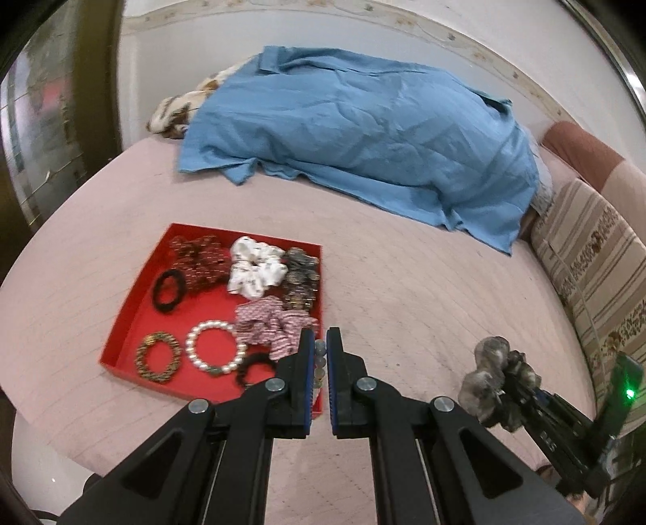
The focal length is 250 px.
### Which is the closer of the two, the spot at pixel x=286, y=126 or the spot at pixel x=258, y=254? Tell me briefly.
The spot at pixel x=258, y=254, by the look of it.

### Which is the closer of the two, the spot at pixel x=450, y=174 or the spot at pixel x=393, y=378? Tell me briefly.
The spot at pixel x=393, y=378, by the look of it.

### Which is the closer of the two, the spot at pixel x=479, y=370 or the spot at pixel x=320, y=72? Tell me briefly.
The spot at pixel x=479, y=370, by the look of it.

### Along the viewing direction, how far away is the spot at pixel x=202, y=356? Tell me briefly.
9.4 inches.

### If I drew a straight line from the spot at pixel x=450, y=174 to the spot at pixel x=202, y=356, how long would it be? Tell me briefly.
Approximately 24.7 inches.

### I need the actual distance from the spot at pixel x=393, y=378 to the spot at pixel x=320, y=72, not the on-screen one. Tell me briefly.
Around 30.9 inches.

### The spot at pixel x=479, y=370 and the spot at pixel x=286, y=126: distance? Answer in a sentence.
I'd say 22.5 inches.

